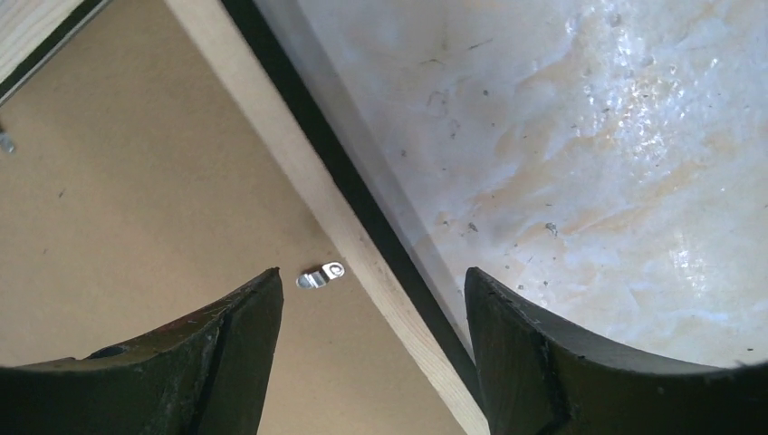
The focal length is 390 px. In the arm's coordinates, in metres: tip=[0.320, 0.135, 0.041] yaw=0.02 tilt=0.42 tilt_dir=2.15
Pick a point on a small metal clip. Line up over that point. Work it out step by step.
Small metal clip: pixel (315, 278)
Spot straight below the gripper: (377, 266)
Error right in the picture ≈ -0.030 m
Error up in the picture ≈ -0.019 m
Picture right, in the arm's axes = (cos(yaw), sin(yaw)) = (cos(0.02), sin(0.02)) = (1.000, 0.020)
Picture up, in the arm's axes = (-sin(yaw), cos(yaw)) = (-0.020, 1.000)
Move = error right × picture right + error up × picture up = -0.030 × (1.000, 0.020) + (-0.019) × (-0.020, 1.000) = (-0.030, -0.020) m
New position = tip + move = (0.320, 0.135) + (-0.030, -0.020) = (0.290, 0.115) m
Length of the move = √((-0.030)² + (-0.020)²) = 0.036 m
Lined up before moving (within 0.02 m)? 0.036 ≥ 0.02, so no
